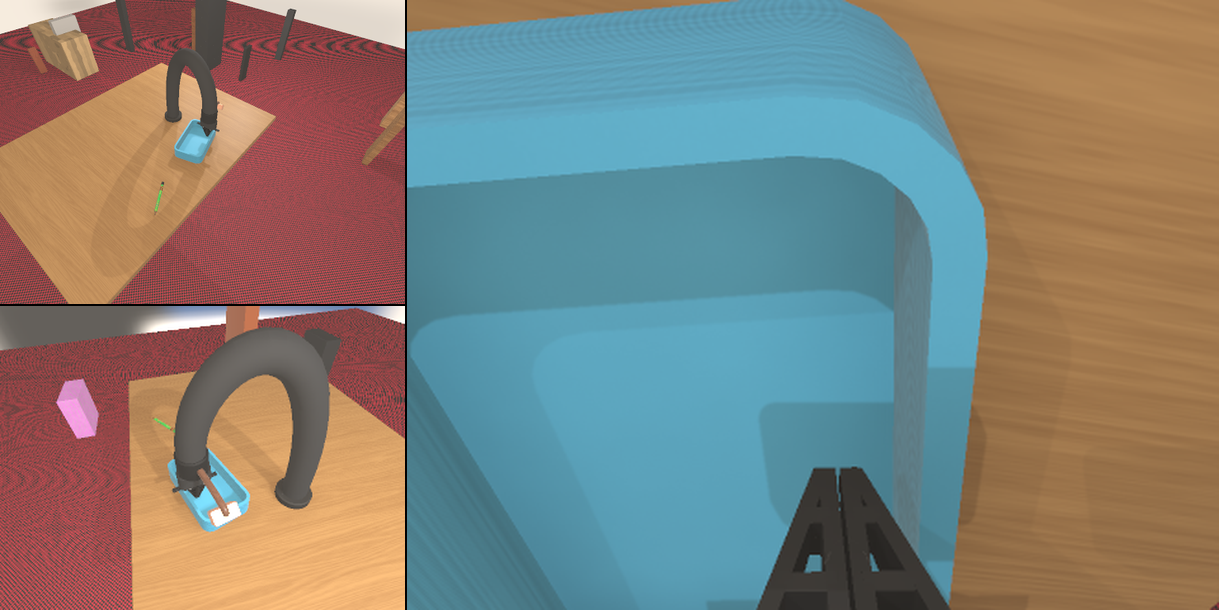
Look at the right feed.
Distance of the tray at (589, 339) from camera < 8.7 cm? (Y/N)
N.

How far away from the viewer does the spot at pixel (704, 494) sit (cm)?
Close to 19.4 cm.

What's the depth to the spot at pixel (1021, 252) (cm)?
It's roughly 14.7 cm from the lens.

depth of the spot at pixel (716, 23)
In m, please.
Looks like 0.103 m.

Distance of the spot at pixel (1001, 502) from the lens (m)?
About 0.203 m from the camera.

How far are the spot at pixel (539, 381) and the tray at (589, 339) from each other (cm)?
It's about 2.1 cm.

